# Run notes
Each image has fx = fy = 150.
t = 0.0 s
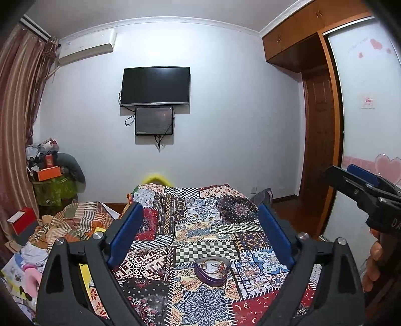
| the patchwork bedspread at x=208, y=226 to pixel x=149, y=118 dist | 1.20 metres |
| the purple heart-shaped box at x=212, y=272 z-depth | 0.34 metres |
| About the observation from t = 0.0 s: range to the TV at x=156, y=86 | 1.41 metres |
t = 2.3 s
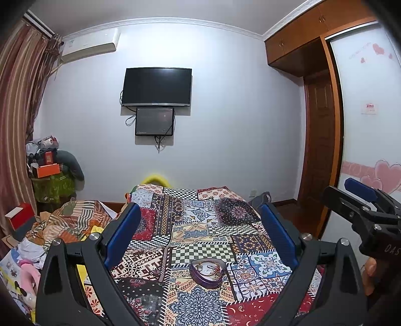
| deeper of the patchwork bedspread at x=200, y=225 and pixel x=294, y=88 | Pixel x=294, y=88 |
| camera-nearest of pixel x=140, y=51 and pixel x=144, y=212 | Pixel x=144, y=212 |
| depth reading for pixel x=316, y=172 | 1.68 metres |
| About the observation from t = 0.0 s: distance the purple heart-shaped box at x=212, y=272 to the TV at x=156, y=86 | 1.60 metres |
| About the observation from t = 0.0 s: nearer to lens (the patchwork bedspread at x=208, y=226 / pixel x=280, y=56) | The patchwork bedspread at x=208, y=226 |
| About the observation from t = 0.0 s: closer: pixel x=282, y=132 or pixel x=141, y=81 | Pixel x=141, y=81 |
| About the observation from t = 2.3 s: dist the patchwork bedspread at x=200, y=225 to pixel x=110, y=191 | 1.34 metres |
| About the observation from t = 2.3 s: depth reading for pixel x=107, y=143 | 1.46 metres |
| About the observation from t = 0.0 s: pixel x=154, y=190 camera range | 0.94 metres |
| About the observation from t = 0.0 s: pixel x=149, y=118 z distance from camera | 1.45 metres |
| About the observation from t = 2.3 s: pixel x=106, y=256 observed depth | 0.06 metres |
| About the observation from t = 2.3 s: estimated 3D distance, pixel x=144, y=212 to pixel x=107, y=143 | 1.12 metres |
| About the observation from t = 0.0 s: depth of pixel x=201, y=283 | 0.31 metres |
